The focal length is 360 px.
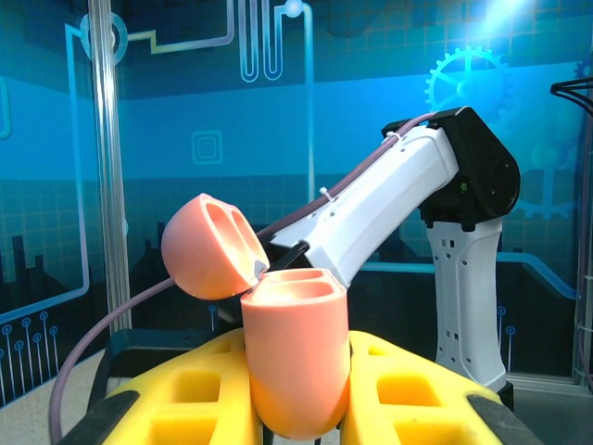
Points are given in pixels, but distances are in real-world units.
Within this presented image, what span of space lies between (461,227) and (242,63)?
2.043 feet

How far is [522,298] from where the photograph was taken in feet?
2.284

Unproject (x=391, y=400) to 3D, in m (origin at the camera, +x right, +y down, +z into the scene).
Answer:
(0.018, 0.034, 0.069)

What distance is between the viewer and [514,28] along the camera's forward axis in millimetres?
654

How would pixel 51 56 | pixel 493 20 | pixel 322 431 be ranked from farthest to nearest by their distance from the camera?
1. pixel 51 56
2. pixel 493 20
3. pixel 322 431

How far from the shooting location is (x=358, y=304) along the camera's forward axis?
776mm

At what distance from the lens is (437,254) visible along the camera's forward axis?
15.46 inches

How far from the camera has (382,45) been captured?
0.712 metres

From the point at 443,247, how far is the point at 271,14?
24.90 inches

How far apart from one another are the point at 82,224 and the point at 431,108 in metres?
0.800

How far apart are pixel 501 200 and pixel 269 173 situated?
0.527 m

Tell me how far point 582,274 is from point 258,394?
0.796m

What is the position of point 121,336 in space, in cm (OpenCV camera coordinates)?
(-10.8, 7.1, 22.2)

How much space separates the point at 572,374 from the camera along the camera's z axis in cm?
67.5

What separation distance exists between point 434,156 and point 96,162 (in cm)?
81.4

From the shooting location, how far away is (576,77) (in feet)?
2.104

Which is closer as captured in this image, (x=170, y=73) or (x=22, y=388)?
(x=22, y=388)

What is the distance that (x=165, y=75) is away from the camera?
0.835m

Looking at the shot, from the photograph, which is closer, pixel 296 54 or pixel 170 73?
pixel 296 54

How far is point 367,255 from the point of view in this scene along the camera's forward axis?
0.949 feet

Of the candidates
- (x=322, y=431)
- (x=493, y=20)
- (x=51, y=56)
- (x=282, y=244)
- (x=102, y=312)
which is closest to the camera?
(x=322, y=431)

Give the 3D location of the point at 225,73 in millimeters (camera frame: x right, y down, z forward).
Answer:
(-157, -329, 798)

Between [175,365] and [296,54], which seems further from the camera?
[296,54]
